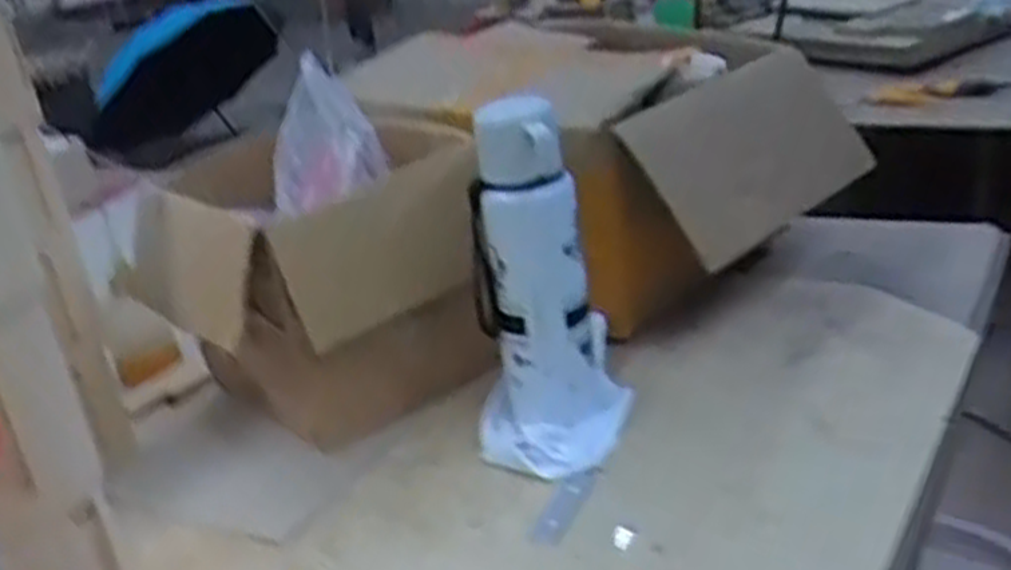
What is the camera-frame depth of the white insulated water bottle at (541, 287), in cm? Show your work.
Edge pixels: (539, 95), (553, 480)
True size across the view ≈ 28.1 cm
Apparent size = √((553 − 539)² + (480 − 95)²) = 385 px
Focal length ≈ 1050 px
Depth = focal length × true size / apparent size = 1050 × 28.1 / 385 = 76.6 cm
